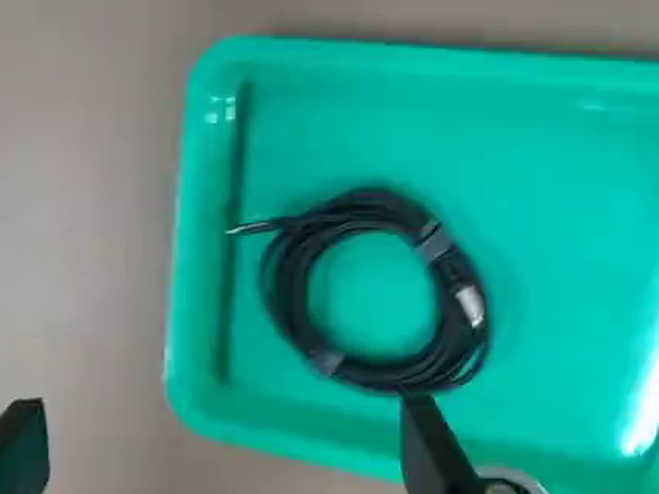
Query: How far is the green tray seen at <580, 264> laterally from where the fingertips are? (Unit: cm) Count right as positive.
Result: 19.8
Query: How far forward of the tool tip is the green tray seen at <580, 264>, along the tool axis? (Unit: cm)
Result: 20.3
